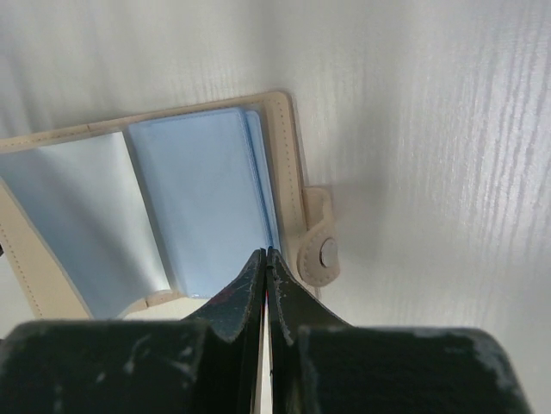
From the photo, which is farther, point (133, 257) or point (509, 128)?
point (133, 257)

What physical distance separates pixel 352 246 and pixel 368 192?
0.03m

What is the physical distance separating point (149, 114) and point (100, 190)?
4.4 cm

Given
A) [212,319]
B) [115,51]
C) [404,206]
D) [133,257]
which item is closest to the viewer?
[212,319]

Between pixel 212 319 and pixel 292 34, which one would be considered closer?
pixel 212 319

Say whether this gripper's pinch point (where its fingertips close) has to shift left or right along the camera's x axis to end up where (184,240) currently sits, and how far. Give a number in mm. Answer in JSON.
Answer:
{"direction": "left", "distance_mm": 43}

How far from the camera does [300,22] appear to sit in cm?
12.4

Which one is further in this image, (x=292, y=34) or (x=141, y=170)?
(x=141, y=170)

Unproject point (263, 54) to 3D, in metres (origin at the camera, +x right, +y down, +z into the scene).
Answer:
(-0.005, -0.062, 0.134)

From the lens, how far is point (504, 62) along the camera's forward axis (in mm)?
107

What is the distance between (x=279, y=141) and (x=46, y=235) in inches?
4.46

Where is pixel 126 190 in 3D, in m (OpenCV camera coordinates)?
(-0.076, -0.010, 0.172)

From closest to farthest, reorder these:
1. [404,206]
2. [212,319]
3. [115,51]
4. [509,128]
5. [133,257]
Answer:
[212,319]
[509,128]
[404,206]
[115,51]
[133,257]

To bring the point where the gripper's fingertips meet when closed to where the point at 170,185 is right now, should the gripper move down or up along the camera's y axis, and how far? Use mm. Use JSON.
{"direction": "up", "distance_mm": 32}

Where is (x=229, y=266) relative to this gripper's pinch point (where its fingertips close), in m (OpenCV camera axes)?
(-0.020, 0.009, 0.022)

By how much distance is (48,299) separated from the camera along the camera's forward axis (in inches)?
7.01

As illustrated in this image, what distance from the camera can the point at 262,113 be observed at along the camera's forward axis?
14.0 cm

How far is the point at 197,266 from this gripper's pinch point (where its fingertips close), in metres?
0.05

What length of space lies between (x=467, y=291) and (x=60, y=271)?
0.19 metres

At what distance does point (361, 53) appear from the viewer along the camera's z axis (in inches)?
4.76

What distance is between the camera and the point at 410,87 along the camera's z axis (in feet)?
0.39

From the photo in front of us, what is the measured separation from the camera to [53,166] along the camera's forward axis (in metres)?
0.15

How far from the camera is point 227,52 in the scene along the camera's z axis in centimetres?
13.8

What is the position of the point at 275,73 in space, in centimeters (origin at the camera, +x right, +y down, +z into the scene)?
(0.0, -5.4, 13.4)

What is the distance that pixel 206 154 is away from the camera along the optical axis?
152 mm

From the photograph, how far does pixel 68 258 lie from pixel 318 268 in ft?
0.38
